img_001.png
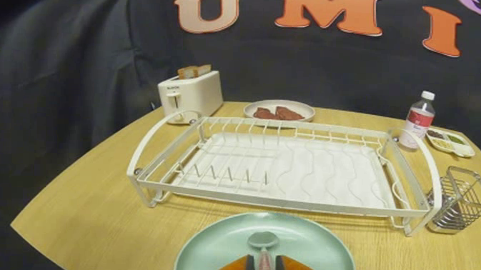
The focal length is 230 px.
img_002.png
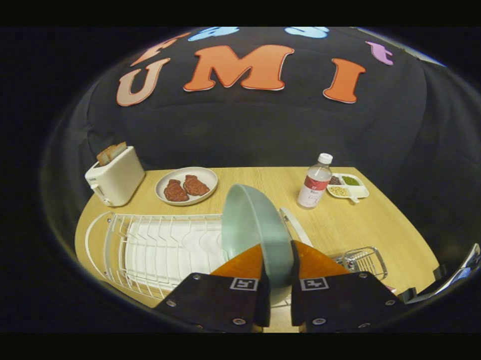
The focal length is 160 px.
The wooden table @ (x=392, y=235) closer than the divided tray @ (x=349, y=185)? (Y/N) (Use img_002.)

Y.

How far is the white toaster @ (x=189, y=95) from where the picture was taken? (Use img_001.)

~58.9 cm.

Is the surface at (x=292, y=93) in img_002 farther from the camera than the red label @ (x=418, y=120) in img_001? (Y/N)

Y.

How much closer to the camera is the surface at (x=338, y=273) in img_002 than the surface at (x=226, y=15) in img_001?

69.7 cm.

